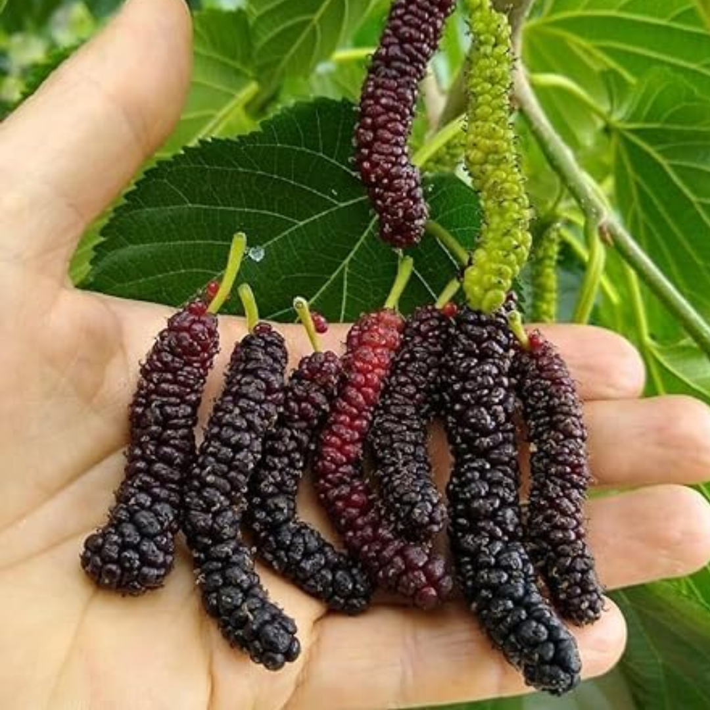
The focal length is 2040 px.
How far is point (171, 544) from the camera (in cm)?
45.7
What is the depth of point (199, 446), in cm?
46.9
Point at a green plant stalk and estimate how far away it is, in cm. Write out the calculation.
Pixel: (591, 273)
Edges: (584, 322), (597, 218)
Size in pixels = sqrt((597 - 584)^2 + (322 - 218)^2) = 105 px
Real size: about 2.6 cm
Depth = focal length * real size / size in pixels = 2040 * 2.6 / 105 = 50.5 cm
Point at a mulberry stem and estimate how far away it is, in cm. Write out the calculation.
Pixel: (307, 321)
Edges: (296, 296), (319, 352)
Size in pixels = sqrt((319 - 296)^2 + (352 - 296)^2) = 61 px
Real size: about 1.4 cm
Depth = focal length * real size / size in pixels = 2040 * 1.4 / 61 = 46.8 cm
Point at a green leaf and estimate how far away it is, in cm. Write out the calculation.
Pixel: (273, 219)
Edges: (106, 227), (478, 219)
Size in pixels = sqrt((478 - 106)^2 + (227 - 219)^2) = 372 px
Real size: about 9.3 cm
Depth = focal length * real size / size in pixels = 2040 * 9.3 / 372 = 51.0 cm
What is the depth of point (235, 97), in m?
0.577
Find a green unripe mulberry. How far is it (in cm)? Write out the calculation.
Pixel: (545, 275)
Edges: (543, 322), (549, 225)
Size in pixels = sqrt((549 - 543)^2 + (322 - 225)^2) = 97 px
Real size: about 2.6 cm
Depth = focal length * real size / size in pixels = 2040 * 2.6 / 97 = 54.7 cm
